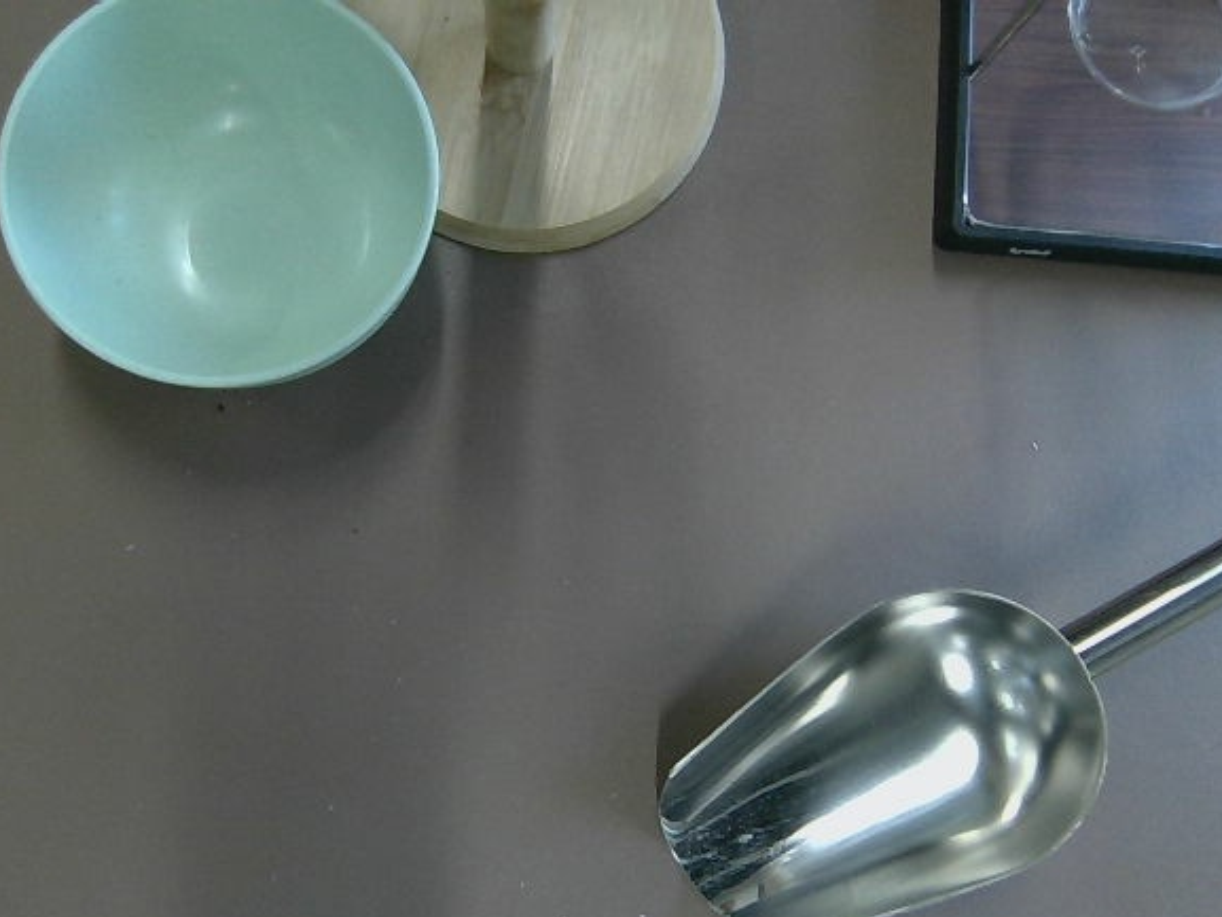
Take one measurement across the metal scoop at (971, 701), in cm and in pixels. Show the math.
True size ≈ 10.4 cm
Edges: (935, 592), (1027, 868)
Size in pixels = sqrt((1027 - 935)^2 + (868 - 592)^2) = 291 px
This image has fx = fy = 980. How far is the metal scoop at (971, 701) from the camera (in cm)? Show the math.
Depth = focal length * true size / size in pixels = 980 * 10.4 / 291 = 35.0 cm
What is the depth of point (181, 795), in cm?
37.2
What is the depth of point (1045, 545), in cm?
39.8
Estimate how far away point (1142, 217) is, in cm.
40.9
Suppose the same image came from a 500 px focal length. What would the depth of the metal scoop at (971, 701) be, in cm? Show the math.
Depth = focal length * true size / size in pixels = 500 * 10.4 / 291 = 17.9 cm
